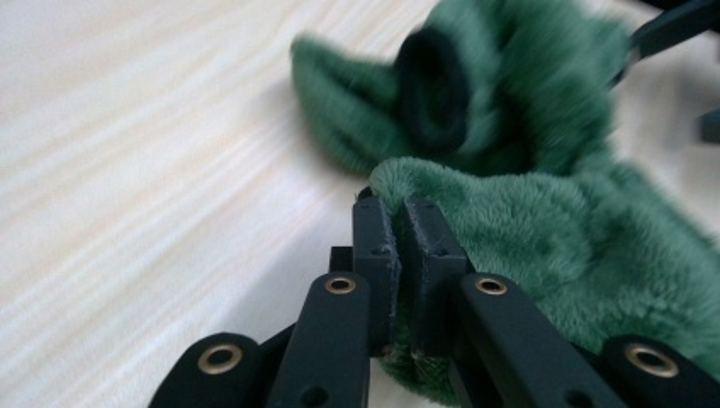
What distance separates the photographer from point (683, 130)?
9.61 inches

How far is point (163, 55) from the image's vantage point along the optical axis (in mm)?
217

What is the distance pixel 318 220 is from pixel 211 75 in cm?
11.4

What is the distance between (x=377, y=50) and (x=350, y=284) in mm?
213

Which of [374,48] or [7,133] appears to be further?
[374,48]

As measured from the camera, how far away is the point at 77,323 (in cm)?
13.3

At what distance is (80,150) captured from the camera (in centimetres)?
17.4

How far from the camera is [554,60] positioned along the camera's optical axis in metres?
0.141

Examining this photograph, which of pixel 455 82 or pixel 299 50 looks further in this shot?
pixel 299 50

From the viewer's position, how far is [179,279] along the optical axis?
14.6 centimetres

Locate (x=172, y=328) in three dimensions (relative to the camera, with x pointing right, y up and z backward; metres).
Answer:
(-0.070, -0.046, -0.136)

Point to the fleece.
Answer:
(527, 238)

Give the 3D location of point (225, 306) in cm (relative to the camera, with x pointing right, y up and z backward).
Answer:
(-5.3, -4.0, -14.3)

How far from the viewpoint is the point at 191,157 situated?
17.9 centimetres

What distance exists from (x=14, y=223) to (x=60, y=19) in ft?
0.481

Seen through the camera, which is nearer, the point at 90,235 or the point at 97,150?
the point at 90,235

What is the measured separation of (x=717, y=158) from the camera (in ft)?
0.764
